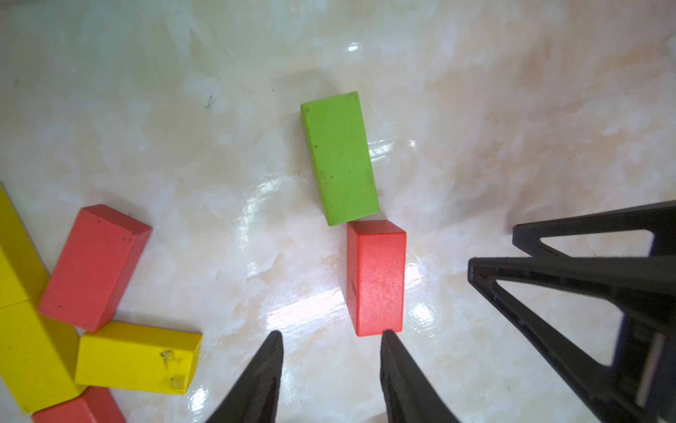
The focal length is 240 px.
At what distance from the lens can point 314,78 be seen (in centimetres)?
13.9

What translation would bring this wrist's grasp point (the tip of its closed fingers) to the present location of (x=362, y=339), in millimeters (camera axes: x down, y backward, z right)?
(41, -79, 21)

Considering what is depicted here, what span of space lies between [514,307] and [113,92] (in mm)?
236

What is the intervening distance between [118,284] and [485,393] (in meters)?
0.280

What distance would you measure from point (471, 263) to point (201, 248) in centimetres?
16.3

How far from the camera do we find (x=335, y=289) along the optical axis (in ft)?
0.537

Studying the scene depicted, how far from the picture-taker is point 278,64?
135 mm

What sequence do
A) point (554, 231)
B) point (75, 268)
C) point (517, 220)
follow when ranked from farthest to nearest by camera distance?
1. point (517, 220)
2. point (554, 231)
3. point (75, 268)

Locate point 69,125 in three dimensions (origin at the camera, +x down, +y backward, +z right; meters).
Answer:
(-0.041, -0.126, -0.141)

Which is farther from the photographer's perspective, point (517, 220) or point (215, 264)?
point (517, 220)

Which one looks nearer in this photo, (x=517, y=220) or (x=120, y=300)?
(x=120, y=300)

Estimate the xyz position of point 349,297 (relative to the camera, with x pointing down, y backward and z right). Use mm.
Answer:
(55, -155, 10)

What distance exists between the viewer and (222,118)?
0.136 meters

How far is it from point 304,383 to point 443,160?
179 millimetres

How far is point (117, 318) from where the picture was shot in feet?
0.481

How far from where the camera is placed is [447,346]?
18.6 centimetres

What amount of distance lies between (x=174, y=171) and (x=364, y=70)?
0.125 meters

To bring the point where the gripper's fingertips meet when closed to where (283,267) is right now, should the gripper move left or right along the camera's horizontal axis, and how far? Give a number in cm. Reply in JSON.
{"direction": "left", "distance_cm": 3.3}

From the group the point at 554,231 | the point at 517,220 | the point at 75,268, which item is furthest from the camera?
the point at 517,220

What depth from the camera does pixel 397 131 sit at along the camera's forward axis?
0.151 meters

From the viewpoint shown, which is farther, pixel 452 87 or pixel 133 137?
pixel 452 87

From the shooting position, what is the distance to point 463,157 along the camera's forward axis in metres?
0.160

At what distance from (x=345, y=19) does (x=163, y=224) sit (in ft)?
0.509

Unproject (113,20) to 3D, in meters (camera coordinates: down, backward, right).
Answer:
(-0.090, -0.121, -0.113)

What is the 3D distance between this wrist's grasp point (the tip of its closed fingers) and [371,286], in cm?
4.2

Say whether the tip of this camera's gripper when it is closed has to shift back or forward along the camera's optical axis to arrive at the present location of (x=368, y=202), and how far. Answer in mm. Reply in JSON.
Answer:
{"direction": "forward", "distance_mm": 31}

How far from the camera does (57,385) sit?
134mm
